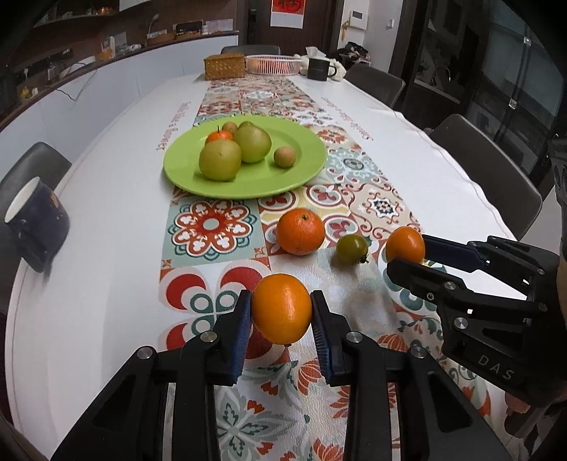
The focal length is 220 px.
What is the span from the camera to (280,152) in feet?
0.822

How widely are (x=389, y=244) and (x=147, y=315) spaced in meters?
0.197

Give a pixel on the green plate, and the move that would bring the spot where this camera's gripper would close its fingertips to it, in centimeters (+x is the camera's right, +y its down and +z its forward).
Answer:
(301, 170), offset (2.5, -11.8, 11.6)

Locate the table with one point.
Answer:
(106, 220)

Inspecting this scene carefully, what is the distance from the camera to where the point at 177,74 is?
128.1 centimetres

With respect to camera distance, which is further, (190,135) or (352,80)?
(352,80)

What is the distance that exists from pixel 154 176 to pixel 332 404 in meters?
0.327

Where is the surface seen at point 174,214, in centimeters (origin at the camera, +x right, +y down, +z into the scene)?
(-11.6, -2.9, 21.6)

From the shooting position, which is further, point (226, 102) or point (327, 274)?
point (226, 102)

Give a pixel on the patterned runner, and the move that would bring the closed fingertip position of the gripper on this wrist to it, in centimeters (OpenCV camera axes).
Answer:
[213, 227], offset (-6.7, -4.8, 7.9)

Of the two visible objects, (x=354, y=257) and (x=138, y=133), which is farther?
(x=138, y=133)

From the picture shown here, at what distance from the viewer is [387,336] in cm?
15.3

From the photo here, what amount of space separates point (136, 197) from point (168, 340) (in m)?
0.188

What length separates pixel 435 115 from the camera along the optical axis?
63.41 inches

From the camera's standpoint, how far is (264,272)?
18.3cm

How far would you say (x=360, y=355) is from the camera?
0.222 feet

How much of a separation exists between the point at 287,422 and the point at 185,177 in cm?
25.9

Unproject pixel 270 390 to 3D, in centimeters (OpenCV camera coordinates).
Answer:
(-0.7, 10.4, 12.6)

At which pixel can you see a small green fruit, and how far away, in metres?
(352, 249), 0.178 metres

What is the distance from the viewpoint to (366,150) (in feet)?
1.098

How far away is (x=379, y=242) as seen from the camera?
212 mm
